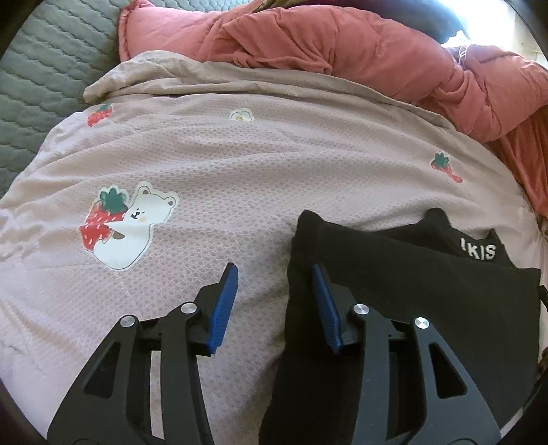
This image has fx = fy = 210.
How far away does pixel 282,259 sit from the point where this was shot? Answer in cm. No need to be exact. approximately 14 cm
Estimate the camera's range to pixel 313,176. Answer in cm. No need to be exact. approximately 19 cm
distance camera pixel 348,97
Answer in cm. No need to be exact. approximately 29 cm
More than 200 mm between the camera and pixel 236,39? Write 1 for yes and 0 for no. 1
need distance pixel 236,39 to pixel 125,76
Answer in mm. approximately 222 mm
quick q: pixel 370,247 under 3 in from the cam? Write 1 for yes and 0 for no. 0
